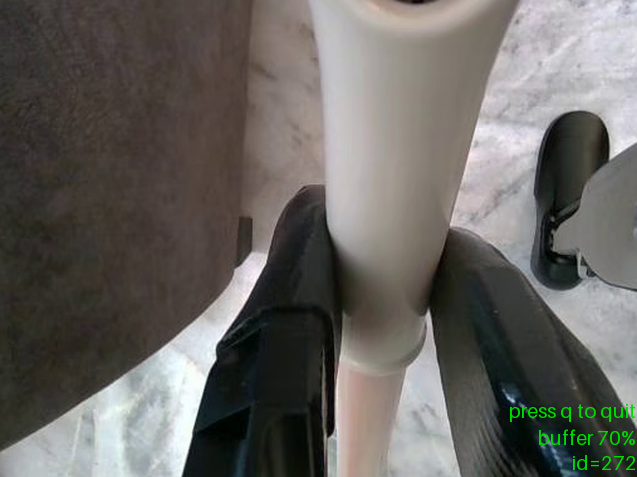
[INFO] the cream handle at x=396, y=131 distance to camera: 65 mm.
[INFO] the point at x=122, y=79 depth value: 339 mm.
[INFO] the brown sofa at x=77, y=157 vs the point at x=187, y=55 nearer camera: The brown sofa at x=77, y=157.
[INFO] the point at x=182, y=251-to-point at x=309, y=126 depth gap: 205 mm.
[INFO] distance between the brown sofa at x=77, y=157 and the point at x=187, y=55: 145 mm.
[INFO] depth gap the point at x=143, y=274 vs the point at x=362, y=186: 331 mm.
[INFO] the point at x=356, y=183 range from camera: 72 mm.
